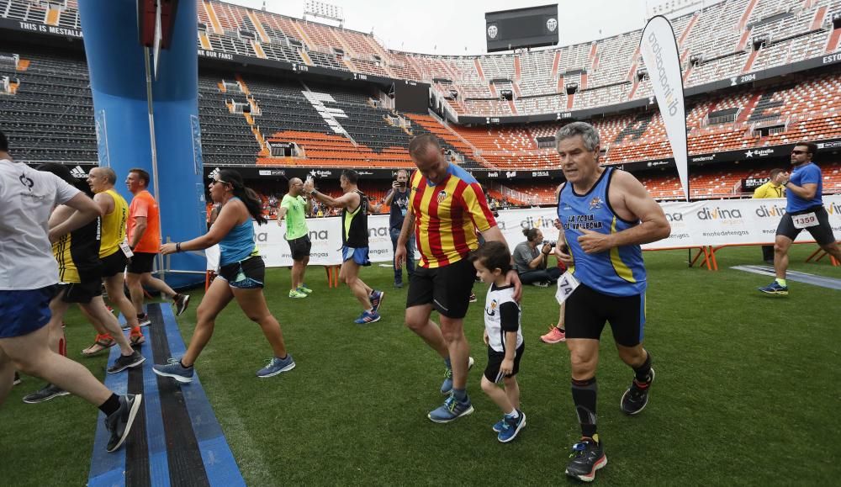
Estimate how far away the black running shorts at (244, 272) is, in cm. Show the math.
Endpoints: (218, 273), (265, 272)
Real size ≈ 35.9 cm
Size in pixels = √((265 − 218)² + (273 − 272)²) = 47 px
Focal length ≈ 430 px
Distance = focal length × real size ÷ size in pixels = 430 × 35.9 ÷ 47 = 328.4 cm
